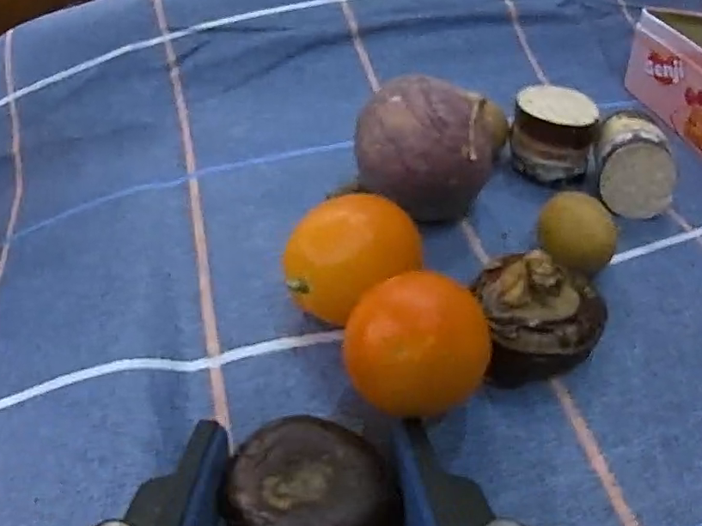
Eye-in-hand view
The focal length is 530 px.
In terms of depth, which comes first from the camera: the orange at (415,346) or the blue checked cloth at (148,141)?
The orange sits closer.
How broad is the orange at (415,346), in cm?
About 3.3 cm, judging by the image.
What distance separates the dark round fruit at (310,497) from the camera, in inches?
3.9 in, roughly.
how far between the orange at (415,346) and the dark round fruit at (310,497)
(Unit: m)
Around 0.037 m, point to point.
